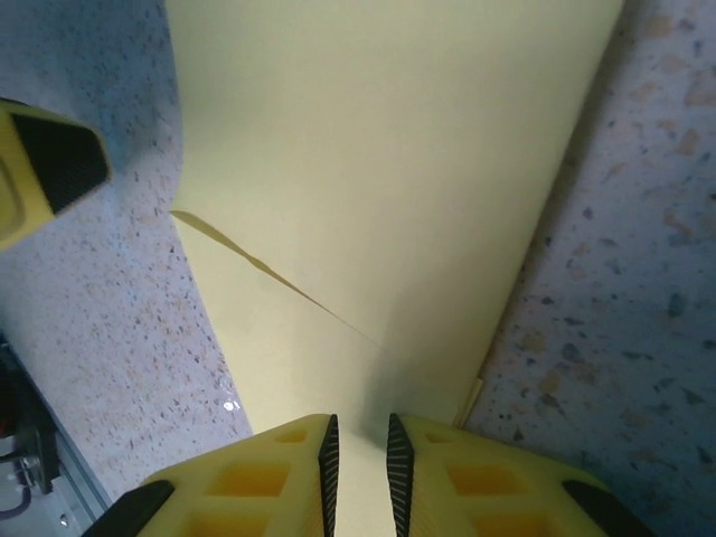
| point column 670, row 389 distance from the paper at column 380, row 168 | 5.8 cm |
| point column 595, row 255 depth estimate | 6.3 cm |
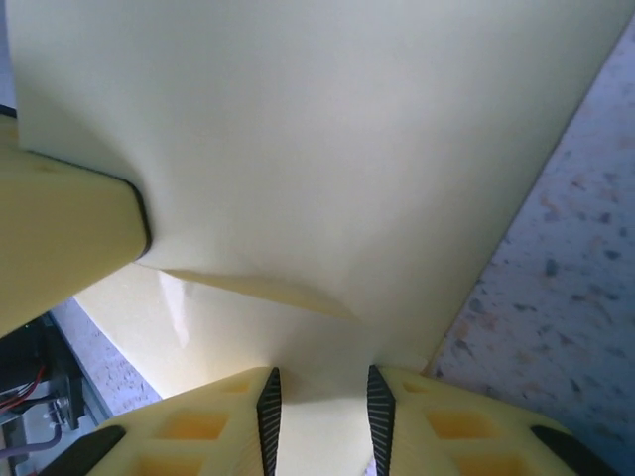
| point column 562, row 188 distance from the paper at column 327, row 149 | 4.4 cm |
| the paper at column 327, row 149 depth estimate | 8.2 cm |
